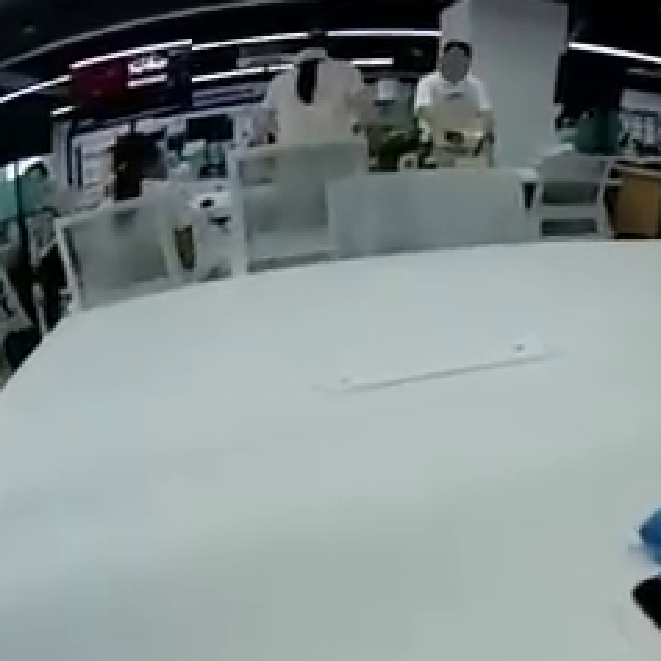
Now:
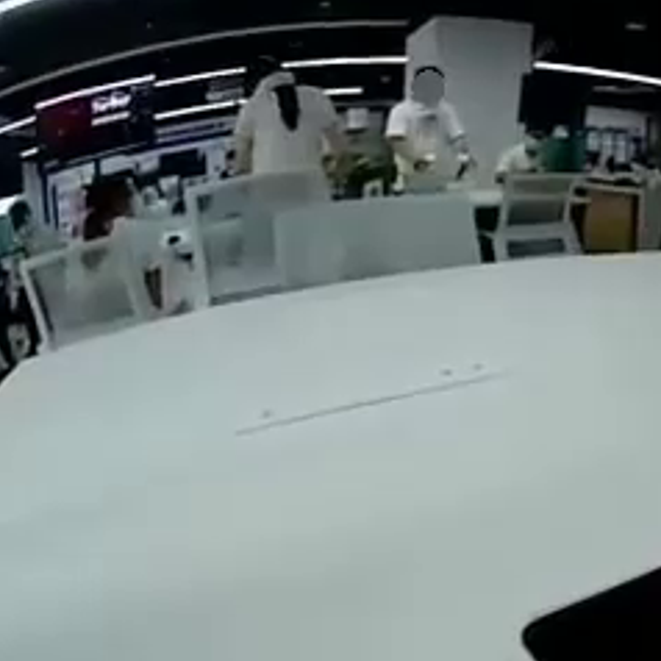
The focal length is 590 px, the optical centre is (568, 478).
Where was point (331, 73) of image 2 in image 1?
[365, 44]
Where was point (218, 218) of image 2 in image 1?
[252, 183]
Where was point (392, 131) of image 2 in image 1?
[420, 104]
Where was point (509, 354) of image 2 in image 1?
[574, 334]
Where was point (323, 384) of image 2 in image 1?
[393, 354]
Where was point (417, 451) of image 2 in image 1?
[502, 423]
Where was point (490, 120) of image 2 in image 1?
[521, 98]
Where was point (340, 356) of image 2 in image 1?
[405, 327]
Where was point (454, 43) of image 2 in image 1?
[488, 19]
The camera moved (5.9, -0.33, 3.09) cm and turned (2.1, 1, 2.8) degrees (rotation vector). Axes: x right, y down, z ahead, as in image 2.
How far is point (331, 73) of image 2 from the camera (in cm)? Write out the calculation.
In image 1: (365, 44)
Lens distortion: too large to triangulate
Depth by eye ≈ 413.7 cm
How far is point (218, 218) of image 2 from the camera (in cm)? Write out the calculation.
In image 1: (252, 183)
Lens distortion: too large to triangulate
Depth by eye ≈ 147.7 cm
